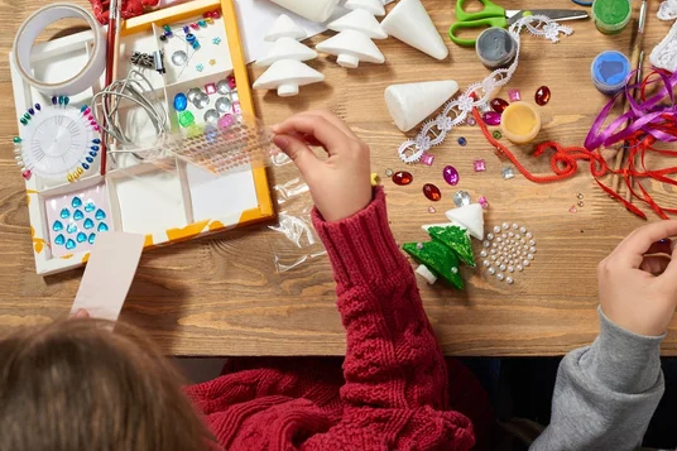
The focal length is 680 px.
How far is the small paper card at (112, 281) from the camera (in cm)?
92.6
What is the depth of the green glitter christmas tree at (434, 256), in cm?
86.0
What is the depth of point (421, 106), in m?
0.905
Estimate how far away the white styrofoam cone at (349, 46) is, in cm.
93.2
